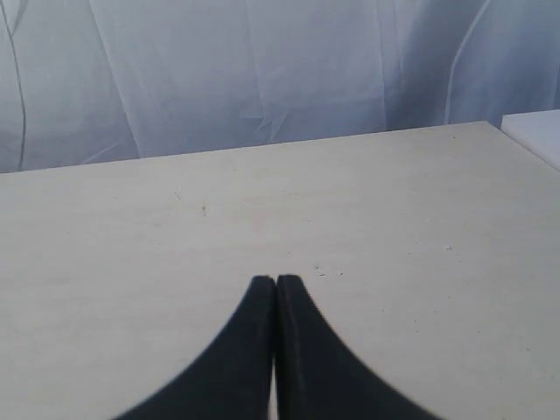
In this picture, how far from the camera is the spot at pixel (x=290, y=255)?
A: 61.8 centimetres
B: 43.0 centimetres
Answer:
B: 43.0 centimetres
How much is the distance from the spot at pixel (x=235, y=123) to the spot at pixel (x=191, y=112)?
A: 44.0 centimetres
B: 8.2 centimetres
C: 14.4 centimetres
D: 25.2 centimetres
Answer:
B: 8.2 centimetres
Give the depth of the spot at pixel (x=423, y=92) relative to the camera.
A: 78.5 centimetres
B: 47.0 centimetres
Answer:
A: 78.5 centimetres
